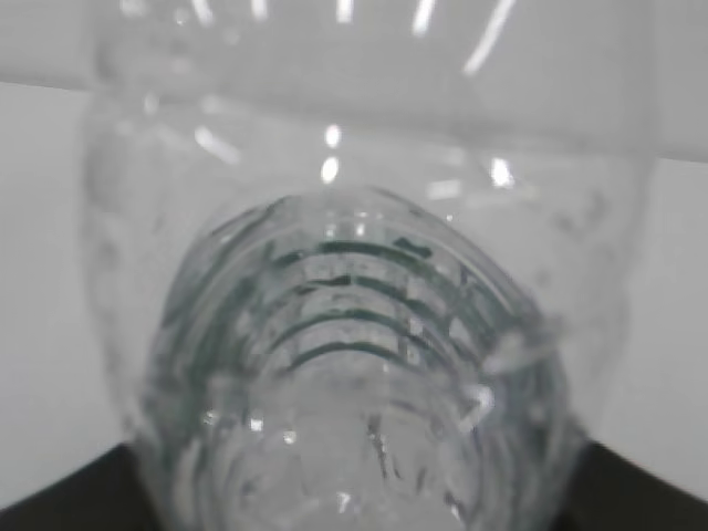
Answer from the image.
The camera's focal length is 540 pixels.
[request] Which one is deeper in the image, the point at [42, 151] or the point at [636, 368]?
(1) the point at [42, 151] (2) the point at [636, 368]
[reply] 1
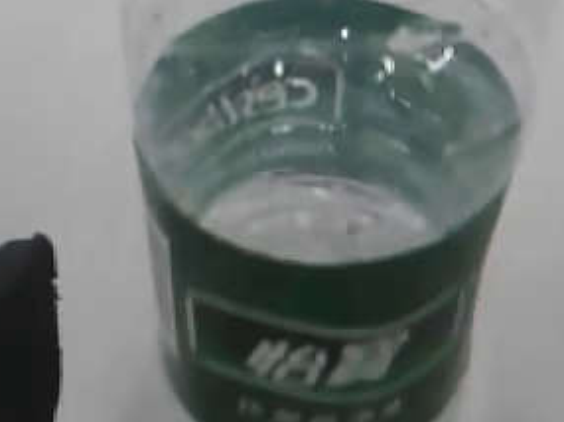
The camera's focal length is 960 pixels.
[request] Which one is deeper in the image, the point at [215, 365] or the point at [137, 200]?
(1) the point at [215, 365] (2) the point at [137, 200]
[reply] 2
